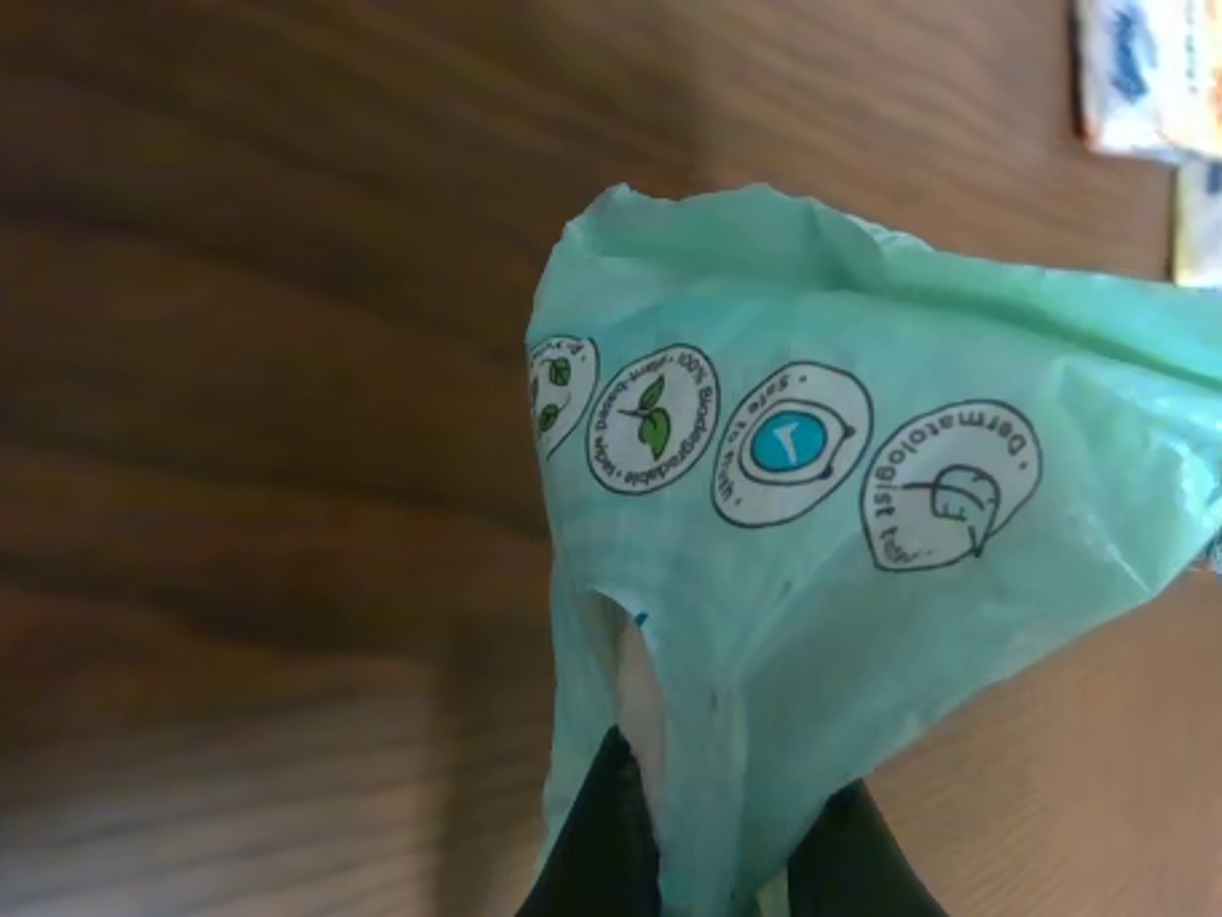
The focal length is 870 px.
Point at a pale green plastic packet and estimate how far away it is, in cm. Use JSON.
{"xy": [917, 510], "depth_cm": 7.9}
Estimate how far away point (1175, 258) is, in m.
0.341
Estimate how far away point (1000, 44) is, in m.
0.233
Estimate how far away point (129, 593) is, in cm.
9.9
